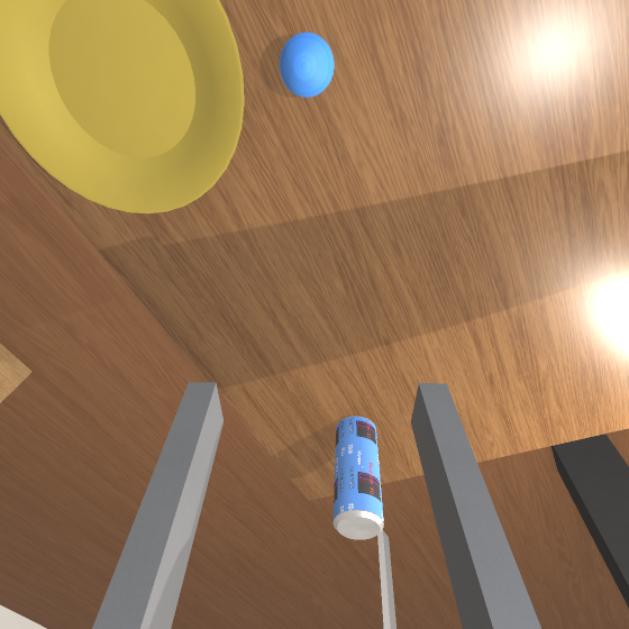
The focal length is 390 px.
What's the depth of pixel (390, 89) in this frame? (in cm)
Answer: 30.2 centimetres
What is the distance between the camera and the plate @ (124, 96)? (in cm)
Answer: 31.4 centimetres
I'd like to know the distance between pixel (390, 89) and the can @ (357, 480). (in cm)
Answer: 37.6 centimetres
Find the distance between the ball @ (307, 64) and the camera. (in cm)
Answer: 26.3 centimetres
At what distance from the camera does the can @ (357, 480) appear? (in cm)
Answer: 42.0 centimetres
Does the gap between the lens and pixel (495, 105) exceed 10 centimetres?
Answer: Yes
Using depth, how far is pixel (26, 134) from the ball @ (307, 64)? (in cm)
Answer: 24.1 centimetres
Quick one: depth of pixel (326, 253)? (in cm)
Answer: 38.1 centimetres
